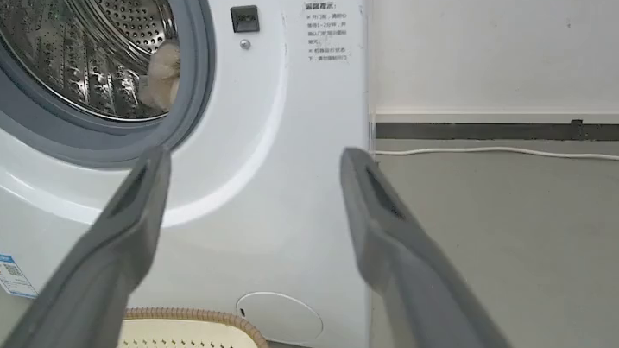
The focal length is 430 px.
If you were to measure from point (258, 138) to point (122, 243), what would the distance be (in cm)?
33.2

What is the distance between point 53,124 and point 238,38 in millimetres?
305

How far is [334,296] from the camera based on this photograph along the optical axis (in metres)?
0.519

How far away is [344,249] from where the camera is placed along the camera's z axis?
0.462 m

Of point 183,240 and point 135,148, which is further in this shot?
point 183,240

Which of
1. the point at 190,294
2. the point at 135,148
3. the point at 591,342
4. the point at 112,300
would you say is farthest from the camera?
the point at 591,342

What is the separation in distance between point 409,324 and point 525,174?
0.901 m

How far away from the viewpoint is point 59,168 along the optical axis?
0.488m

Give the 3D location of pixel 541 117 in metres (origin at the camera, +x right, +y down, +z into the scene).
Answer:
(0.463, -0.118, 0.917)

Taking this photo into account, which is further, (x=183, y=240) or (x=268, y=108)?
(x=183, y=240)

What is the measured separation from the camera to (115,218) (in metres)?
0.083

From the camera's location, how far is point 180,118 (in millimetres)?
407

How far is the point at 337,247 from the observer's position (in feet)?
1.518

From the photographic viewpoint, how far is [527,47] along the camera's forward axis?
84.3 cm

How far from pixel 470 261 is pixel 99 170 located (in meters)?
0.588

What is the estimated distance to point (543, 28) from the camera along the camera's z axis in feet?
2.673

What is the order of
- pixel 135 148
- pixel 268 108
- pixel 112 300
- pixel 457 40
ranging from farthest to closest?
pixel 457 40, pixel 135 148, pixel 268 108, pixel 112 300

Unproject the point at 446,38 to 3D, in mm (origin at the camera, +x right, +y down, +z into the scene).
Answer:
(264, -266, 851)

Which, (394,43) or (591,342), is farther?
(394,43)

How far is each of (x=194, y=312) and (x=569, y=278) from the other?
560 mm

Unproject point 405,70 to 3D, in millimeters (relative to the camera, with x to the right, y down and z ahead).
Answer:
(196, -218, 905)

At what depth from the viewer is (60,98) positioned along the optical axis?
528 millimetres

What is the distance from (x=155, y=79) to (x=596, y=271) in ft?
2.400
